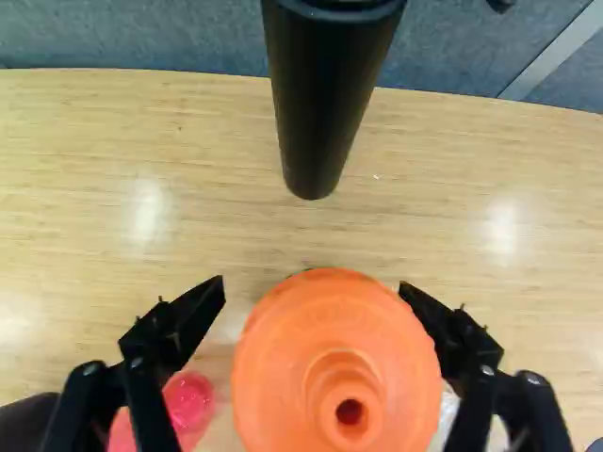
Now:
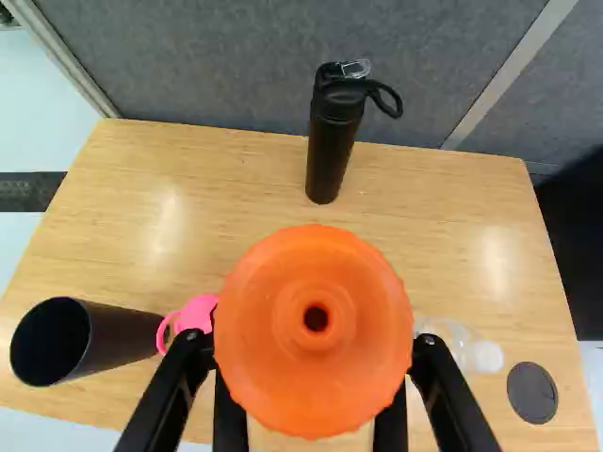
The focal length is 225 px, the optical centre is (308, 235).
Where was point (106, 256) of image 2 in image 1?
out of view
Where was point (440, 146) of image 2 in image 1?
[499, 94]
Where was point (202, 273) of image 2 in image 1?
[117, 329]
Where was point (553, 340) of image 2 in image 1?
out of view
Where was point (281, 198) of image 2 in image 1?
[245, 191]
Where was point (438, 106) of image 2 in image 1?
[517, 21]
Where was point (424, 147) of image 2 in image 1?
[474, 96]
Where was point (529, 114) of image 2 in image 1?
out of view
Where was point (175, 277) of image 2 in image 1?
[76, 336]
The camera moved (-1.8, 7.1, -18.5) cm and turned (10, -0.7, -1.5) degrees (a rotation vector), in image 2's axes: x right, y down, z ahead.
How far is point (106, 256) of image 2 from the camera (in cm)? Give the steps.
Same point in image 1: out of view, so can't triangulate
Estimated depth: about 42.1 cm
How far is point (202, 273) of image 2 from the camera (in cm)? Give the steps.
Same point in image 1: (117, 329)
Lens distortion: small
Corrected for the turn = (117, 329) rotated by (-10, 0.7, 1.5) degrees = (101, 372)
Shift in x = 101 - 202 = -101 px
Pixels from centre = 101 - 308 = -207 px
Depth = (focal length * move right - pixels from centre * move ahead) / shift = (225 * (-1.8) - (-207) * (-18.5)) / (-101) = (-405 - 3829.5) / (-101) = -4234.5 / (-101) = 41.9 cm
